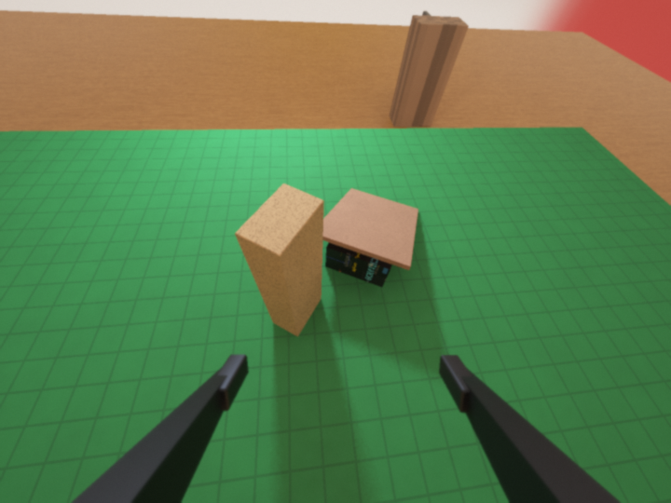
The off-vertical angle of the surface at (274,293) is 0°.
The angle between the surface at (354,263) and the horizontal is 89°.
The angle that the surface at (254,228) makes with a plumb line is 90°.
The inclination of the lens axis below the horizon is 56°.
